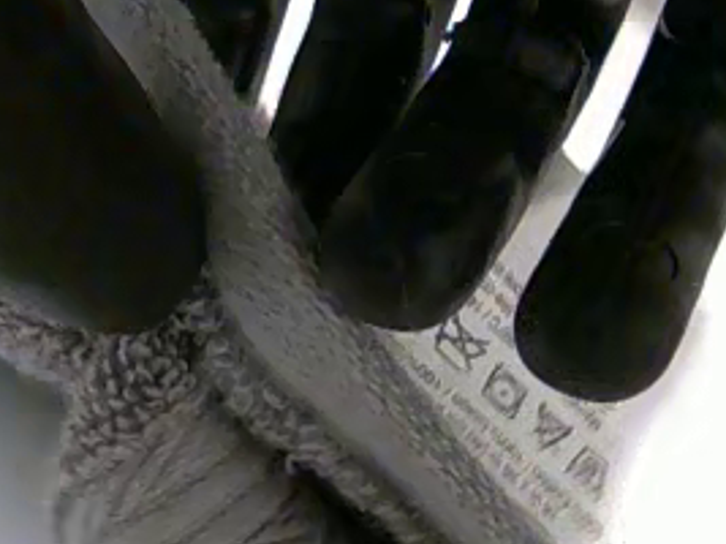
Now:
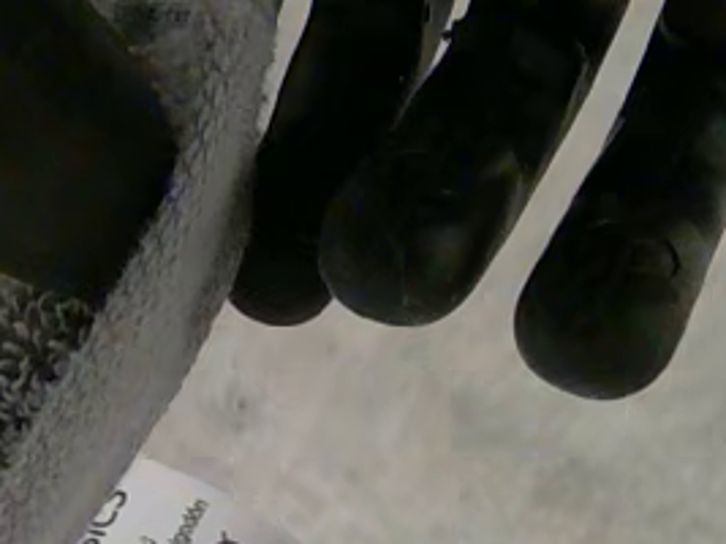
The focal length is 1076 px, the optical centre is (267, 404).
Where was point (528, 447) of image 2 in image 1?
out of view
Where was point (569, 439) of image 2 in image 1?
out of view
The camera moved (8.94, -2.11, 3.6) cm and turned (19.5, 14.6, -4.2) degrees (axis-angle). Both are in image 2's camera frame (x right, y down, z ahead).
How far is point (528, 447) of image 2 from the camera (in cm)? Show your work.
Same point in image 1: out of view, so can't triangulate
Estimated depth ≈ 60.5 cm
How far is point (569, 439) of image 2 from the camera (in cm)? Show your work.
Same point in image 1: out of view, so can't triangulate
Estimated depth ≈ 59.6 cm
